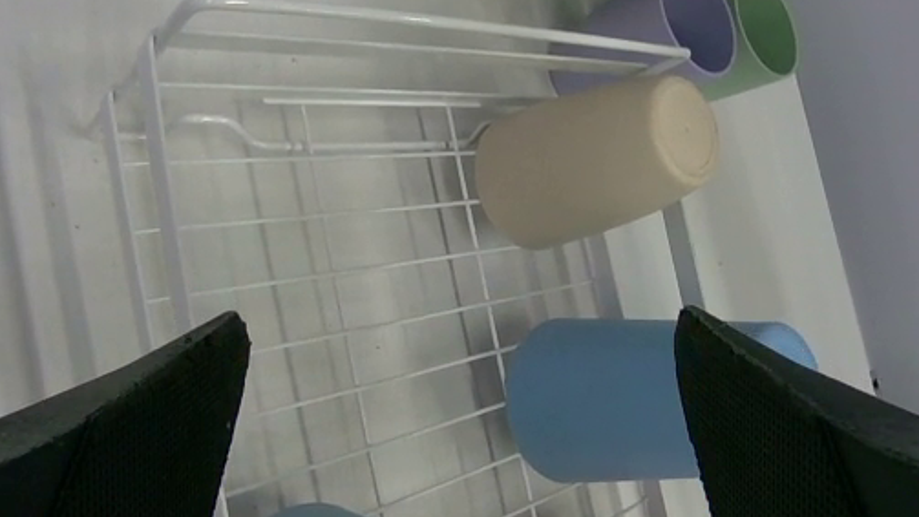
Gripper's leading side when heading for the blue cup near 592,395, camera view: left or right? Right.
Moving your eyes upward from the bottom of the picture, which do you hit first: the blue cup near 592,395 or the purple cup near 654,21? The blue cup.
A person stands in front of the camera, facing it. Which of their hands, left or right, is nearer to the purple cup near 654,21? Left.
